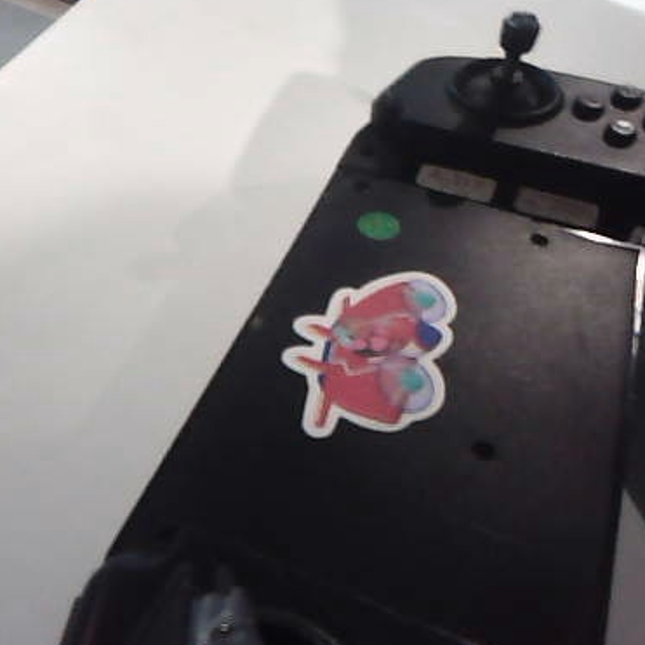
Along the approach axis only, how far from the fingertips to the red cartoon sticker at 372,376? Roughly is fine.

The red cartoon sticker at 372,376 is 7 centimeters ahead.

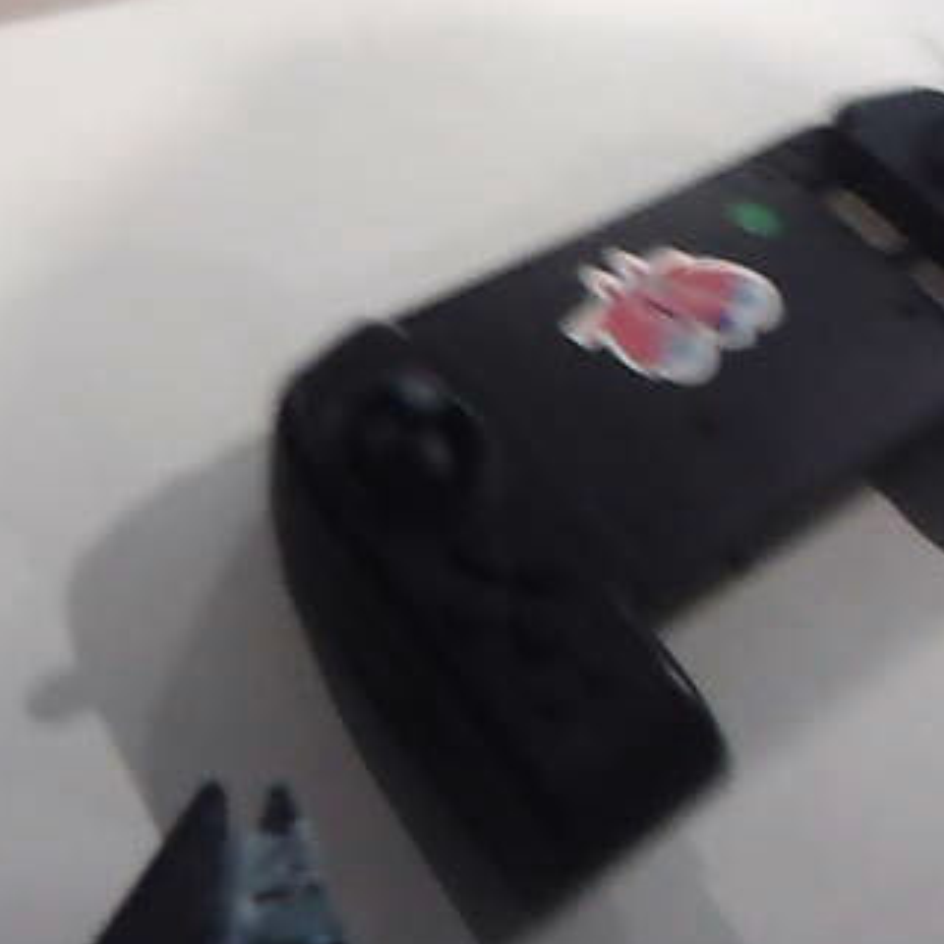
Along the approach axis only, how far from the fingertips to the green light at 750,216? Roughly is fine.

The green light at 750,216 is 22 centimeters ahead.

